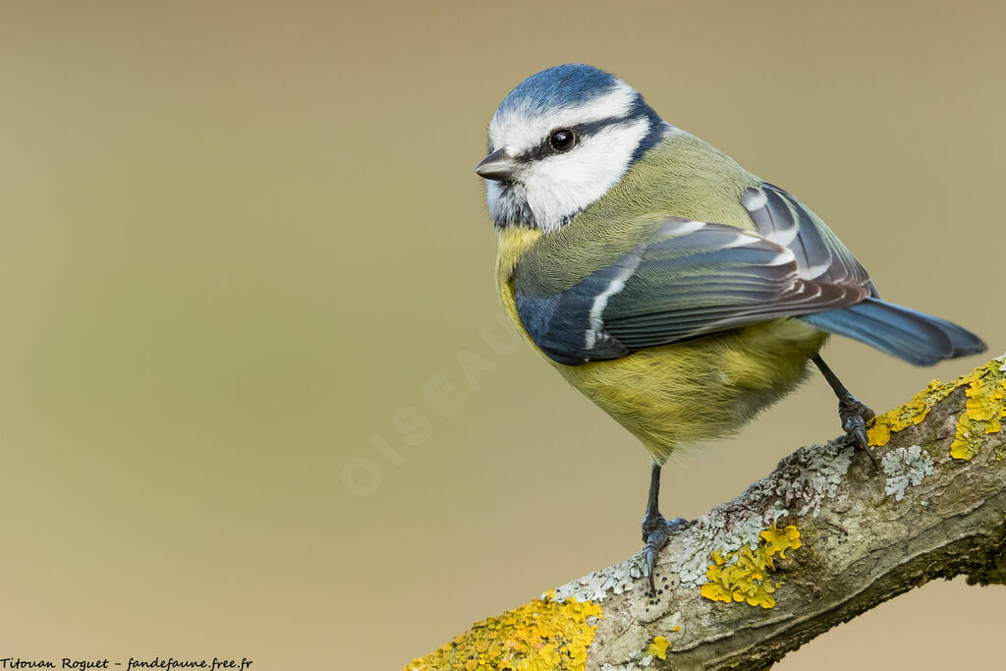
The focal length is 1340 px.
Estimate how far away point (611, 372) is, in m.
0.220
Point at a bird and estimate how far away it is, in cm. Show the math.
Pixel: (672, 273)
Endpoints: (491, 136), (869, 421)
Size in pixels = √((869 − 491)² + (421 − 136)²) = 473 px
Physical size ≈ 7.8 cm
Distance from the camera = focal length × physical size / size in pixels = 1340 × 7.8 / 473 = 22.1 cm
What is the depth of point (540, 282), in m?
0.233
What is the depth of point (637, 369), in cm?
21.6
